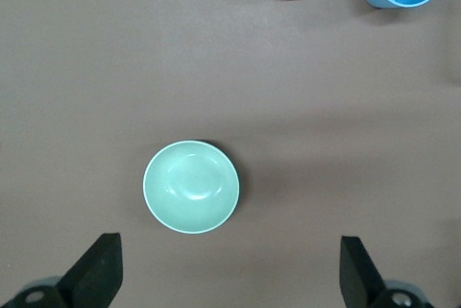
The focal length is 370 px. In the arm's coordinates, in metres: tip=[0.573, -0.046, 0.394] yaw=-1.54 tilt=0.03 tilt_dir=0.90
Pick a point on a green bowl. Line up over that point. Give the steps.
Green bowl: at (191, 181)
Where the gripper would land: (255, 122)
Error right in the picture ≈ -0.098 m
Error up in the picture ≈ -0.089 m
Picture right, in the arm's axes = (cos(yaw), sin(yaw)) = (cos(-1.54), sin(-1.54)) = (0.031, -1.000)
Picture up, in the arm's axes = (-sin(yaw), cos(yaw)) = (1.000, 0.031)
Move = error right × picture right + error up × picture up = -0.098 × (0.031, -1.000) + (-0.089) × (1.000, 0.031) = (-0.092, 0.095) m
Target = tip + move = (0.573, -0.046) + (-0.092, 0.095) = (0.481, 0.049) m
Distance to move = √((-0.092)² + 0.095²) = 0.132 m
Already lined up (within 0.02 m)? 0.132 ≥ 0.02, so no
